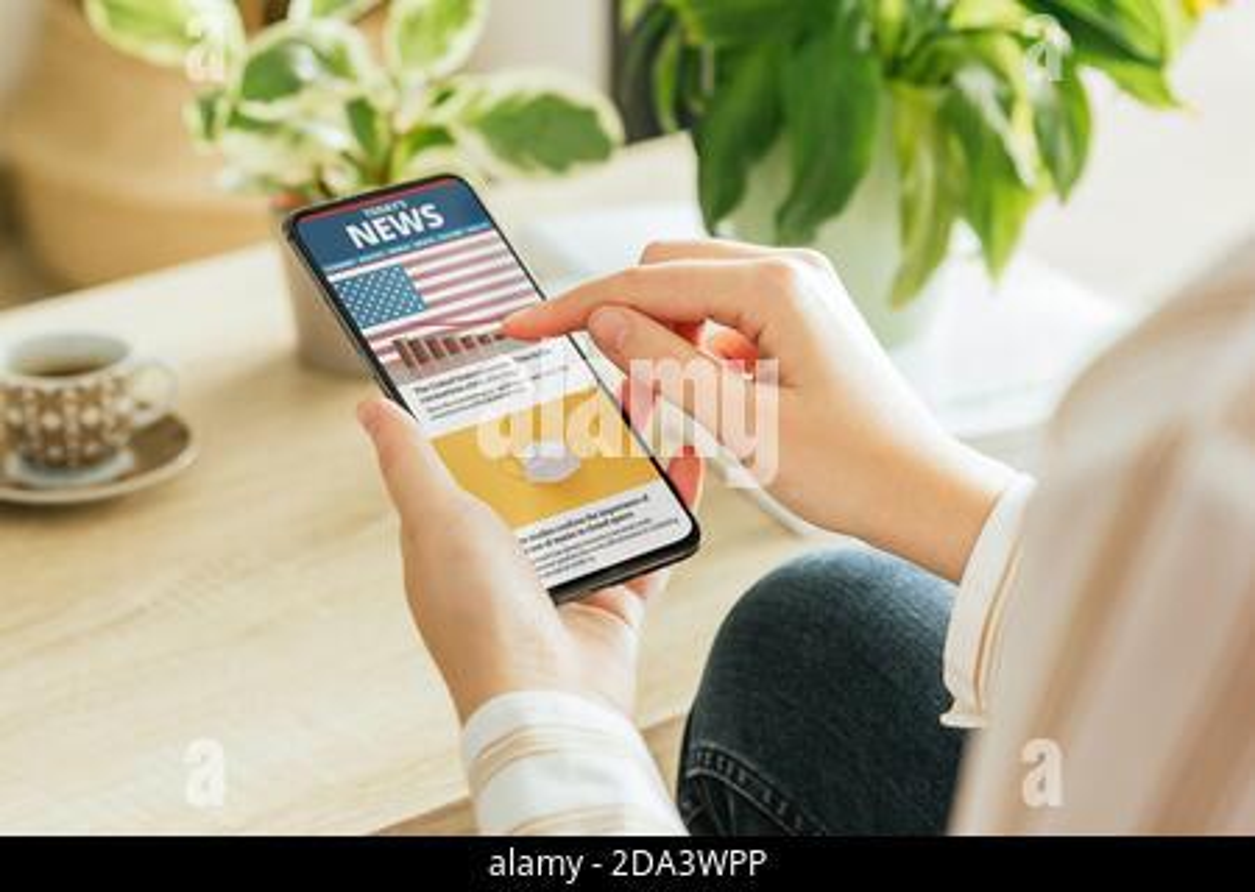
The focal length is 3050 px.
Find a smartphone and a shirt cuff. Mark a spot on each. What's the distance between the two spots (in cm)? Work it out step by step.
Smartphone: at (492, 383), depth ≈ 107.0 cm
Shirt cuff: at (983, 606), depth ≈ 98.5 cm
Gap in the image plane ≈ 17.9 cm
Depth gap = 107.0 - 98.5 = 8.5 cm
Total distance = √(gap in the image plane² + depth gap²) = √(17.9² + 8.5²) = 19.8 cm
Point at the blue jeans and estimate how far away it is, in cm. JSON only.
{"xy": [826, 706], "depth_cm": 106.5}
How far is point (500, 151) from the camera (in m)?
1.284
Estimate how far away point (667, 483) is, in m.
1.071
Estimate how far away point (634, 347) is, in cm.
103.7
